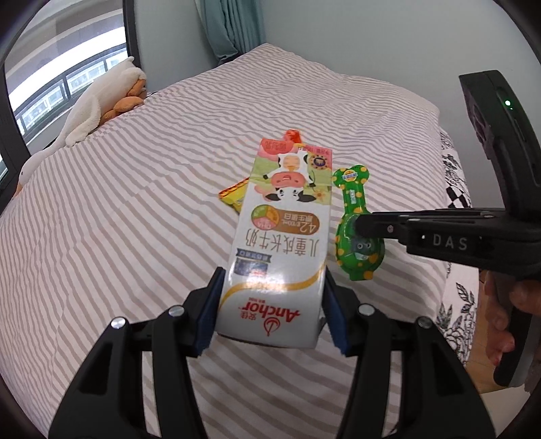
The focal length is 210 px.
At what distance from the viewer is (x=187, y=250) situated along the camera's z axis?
26.7 cm

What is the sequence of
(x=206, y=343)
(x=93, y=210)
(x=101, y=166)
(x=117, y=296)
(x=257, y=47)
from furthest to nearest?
(x=257, y=47)
(x=101, y=166)
(x=93, y=210)
(x=117, y=296)
(x=206, y=343)

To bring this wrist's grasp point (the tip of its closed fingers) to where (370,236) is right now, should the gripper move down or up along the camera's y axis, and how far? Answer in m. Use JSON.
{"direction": "up", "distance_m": 0.022}

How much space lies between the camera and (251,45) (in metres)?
0.880

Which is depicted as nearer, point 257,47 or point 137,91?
point 137,91

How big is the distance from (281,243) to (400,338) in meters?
0.071

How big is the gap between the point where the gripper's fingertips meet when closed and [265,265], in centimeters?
3.7

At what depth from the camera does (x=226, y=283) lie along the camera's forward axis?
0.303ft

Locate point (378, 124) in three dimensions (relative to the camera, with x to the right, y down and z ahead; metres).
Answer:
(0.318, -0.285, 0.513)

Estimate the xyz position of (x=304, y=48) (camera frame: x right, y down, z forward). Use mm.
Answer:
(176, -927, 834)

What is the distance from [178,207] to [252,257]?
0.266 meters

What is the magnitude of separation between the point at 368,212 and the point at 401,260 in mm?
127

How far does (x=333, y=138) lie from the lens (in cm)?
47.0

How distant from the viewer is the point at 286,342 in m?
0.082

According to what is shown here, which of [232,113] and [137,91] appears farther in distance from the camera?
[137,91]

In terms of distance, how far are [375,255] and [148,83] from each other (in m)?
1.248

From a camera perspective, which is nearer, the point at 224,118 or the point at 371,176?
the point at 371,176

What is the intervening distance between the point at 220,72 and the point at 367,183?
0.841m

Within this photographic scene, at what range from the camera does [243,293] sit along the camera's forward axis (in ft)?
0.297

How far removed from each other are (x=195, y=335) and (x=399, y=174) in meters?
0.429

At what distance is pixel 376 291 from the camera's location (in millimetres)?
212

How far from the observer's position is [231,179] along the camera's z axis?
14.20 inches

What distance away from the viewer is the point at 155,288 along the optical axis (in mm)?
231

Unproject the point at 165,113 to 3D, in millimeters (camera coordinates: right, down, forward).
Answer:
(-332, -333, 530)

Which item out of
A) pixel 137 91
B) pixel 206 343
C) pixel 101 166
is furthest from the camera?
pixel 137 91

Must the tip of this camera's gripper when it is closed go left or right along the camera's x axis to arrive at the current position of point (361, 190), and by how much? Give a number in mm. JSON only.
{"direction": "right", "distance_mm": 82}

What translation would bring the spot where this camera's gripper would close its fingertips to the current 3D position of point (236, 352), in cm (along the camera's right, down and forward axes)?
(-3.7, 10.6, 5.5)
